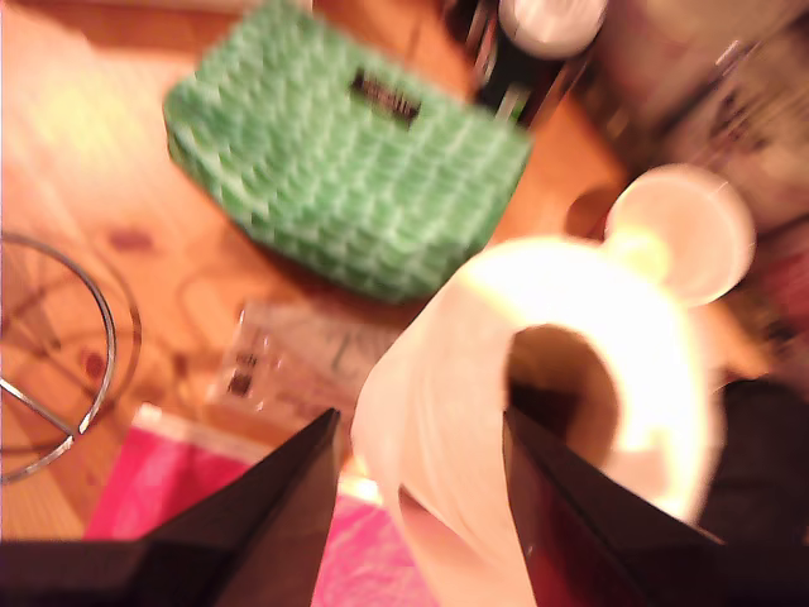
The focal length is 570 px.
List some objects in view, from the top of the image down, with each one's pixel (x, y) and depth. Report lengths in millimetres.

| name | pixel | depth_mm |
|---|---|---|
| white round cap | [555, 29] | 319 |
| dark bottle | [536, 51] | 328 |
| green pouch | [329, 154] | 384 |
| white round cap | [688, 226] | 363 |
| clear plastic packet | [283, 366] | 373 |
| pink packet | [166, 464] | 353 |
| black fabric item | [759, 493] | 336 |

